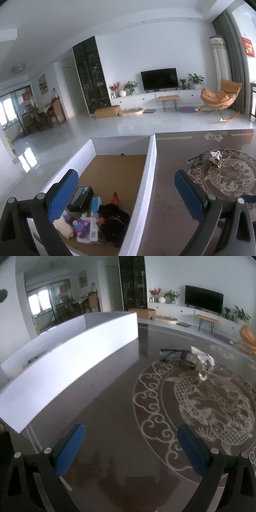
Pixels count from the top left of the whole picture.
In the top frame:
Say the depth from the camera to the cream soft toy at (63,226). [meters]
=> 0.223 meters
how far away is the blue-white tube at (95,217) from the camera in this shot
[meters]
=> 0.252 meters
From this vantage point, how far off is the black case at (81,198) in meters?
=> 0.316 meters
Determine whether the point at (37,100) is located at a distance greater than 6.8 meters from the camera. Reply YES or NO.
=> NO
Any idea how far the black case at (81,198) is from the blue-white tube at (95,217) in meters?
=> 0.090 meters
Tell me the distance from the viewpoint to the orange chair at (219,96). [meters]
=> 1.690 meters
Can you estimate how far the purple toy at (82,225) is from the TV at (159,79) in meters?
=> 3.120 meters
